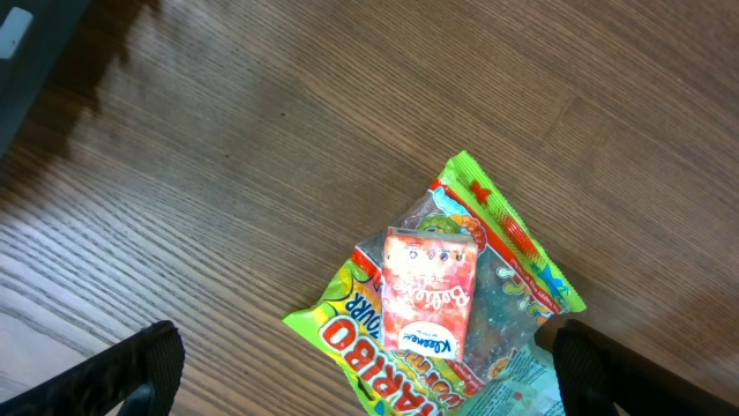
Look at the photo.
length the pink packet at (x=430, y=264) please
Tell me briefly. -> Somewhere around 7.2 centimeters.
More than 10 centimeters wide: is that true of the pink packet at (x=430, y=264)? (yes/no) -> No.
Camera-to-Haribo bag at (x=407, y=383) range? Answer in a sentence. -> I'd say 24.9 centimeters.
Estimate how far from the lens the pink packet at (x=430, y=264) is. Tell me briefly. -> About 20.8 centimeters from the camera.
